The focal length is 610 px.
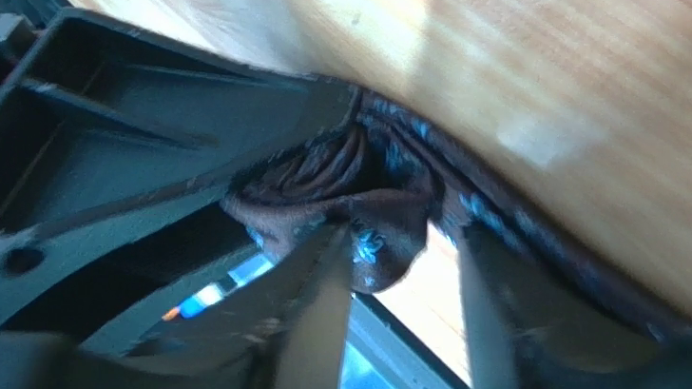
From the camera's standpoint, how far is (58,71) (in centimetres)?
16.2

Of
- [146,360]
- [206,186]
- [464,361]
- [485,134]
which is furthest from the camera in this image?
[464,361]

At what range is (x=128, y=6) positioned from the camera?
293mm

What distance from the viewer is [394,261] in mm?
155

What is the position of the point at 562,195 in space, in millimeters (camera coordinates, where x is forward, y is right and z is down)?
(118, 43, 0)

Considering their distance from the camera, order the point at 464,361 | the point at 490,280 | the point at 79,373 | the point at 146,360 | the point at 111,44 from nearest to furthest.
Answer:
the point at 79,373 < the point at 146,360 < the point at 490,280 < the point at 111,44 < the point at 464,361

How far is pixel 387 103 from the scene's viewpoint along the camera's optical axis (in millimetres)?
147

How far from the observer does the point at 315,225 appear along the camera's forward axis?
0.15 meters

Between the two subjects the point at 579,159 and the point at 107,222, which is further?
the point at 107,222

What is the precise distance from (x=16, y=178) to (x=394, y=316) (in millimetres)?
200

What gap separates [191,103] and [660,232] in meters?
0.12

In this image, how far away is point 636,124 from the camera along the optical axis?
89 mm

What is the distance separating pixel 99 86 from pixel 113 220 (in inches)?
1.82

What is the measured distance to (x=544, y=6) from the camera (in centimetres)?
8.8

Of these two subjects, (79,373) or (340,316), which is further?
(340,316)

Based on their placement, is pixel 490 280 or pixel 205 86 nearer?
pixel 490 280

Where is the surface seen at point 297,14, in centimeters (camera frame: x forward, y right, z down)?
(15.7, -1.2, -4.6)

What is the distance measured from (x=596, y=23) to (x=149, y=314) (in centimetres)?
14.0

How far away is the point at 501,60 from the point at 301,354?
0.06m

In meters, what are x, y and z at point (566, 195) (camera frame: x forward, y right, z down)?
(0.117, 0.043, 0.000)

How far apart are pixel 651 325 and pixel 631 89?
54 mm

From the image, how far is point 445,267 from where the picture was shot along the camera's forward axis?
20.1cm

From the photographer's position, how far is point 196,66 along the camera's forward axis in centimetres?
16.2
